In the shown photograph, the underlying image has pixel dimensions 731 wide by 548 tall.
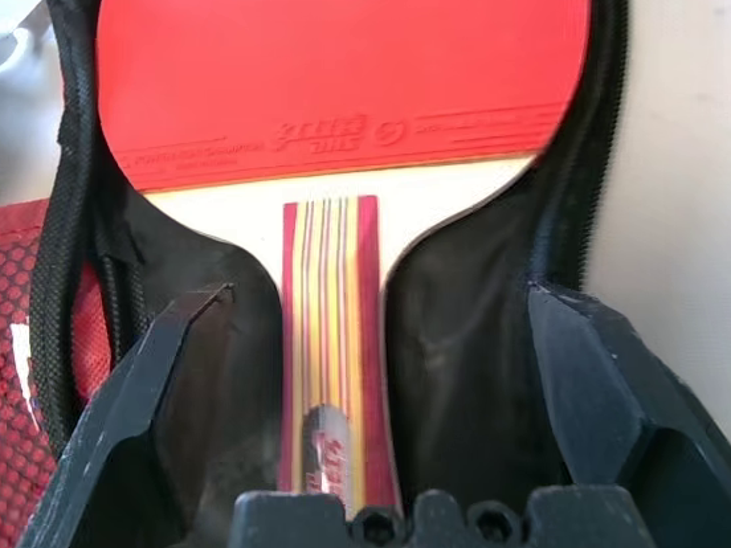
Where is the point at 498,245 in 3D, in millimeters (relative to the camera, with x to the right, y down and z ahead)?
(34, -7, 135)

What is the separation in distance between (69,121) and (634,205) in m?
0.17

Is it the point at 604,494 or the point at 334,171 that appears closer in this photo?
the point at 604,494

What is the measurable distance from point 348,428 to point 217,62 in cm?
11.8

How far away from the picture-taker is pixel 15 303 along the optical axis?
15.2 centimetres

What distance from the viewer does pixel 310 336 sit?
0.13 m

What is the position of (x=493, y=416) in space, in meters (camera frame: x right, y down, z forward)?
(0.030, 0.033, 0.123)

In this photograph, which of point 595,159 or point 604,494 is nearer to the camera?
point 604,494

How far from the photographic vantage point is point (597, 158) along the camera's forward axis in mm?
139

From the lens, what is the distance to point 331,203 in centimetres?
14.0

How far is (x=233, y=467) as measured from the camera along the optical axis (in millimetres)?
132

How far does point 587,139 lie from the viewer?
0.14 meters

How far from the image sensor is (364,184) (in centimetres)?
14.1

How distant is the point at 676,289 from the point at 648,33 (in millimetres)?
72

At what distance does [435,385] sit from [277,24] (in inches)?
4.68

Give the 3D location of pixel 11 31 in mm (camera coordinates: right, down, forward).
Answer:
(-137, -94, 192)

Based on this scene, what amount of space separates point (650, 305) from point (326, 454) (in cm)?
8.9

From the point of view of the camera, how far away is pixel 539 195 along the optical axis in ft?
0.45

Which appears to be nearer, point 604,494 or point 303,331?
point 604,494

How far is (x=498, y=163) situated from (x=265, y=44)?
82mm

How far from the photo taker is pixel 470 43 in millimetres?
148
